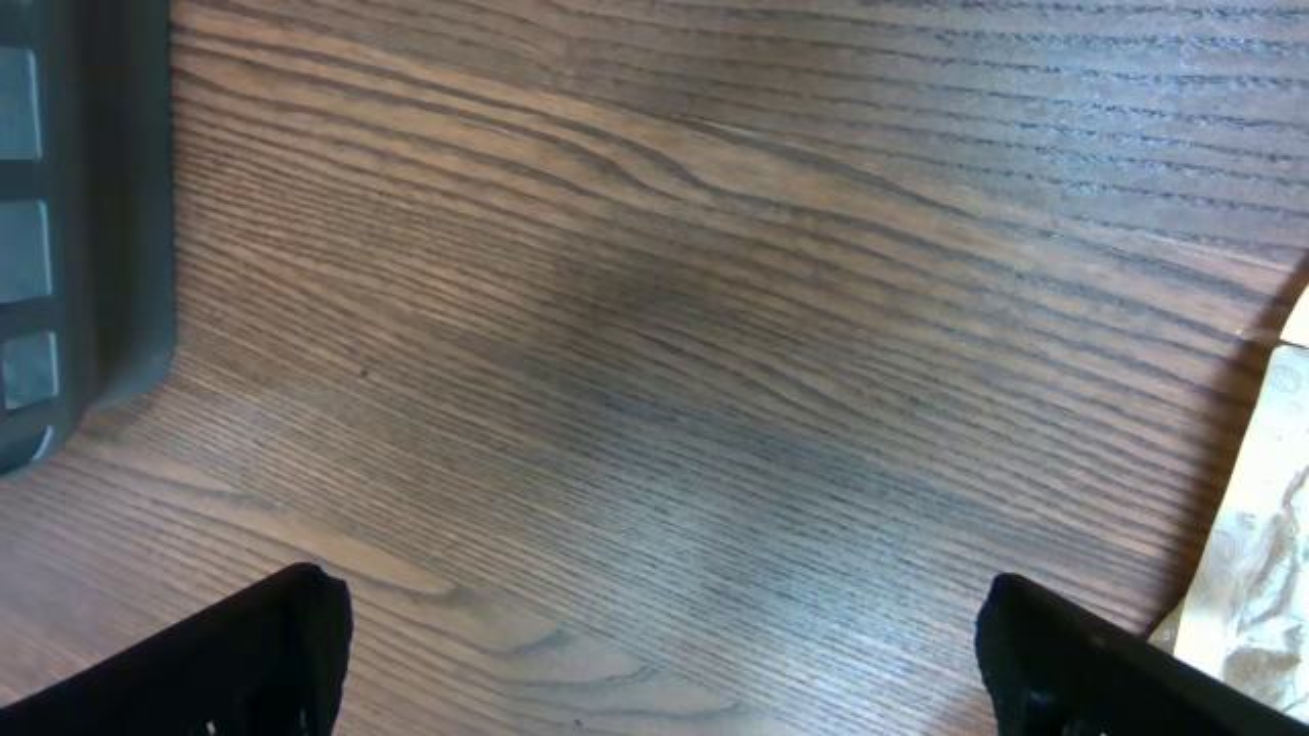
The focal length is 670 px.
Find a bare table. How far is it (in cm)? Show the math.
Pixel: (675, 350)
Edge pixels: (176, 367), (1232, 367)
Apparent size = 1232 - 176 = 1056 px
Physical size ≈ 31.7 cm
Distance = focal length · physical size / apparent size = 670 · 31.7 / 1056 = 20.1 cm
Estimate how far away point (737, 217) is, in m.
0.17
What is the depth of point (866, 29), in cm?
15.0
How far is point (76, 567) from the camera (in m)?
0.29
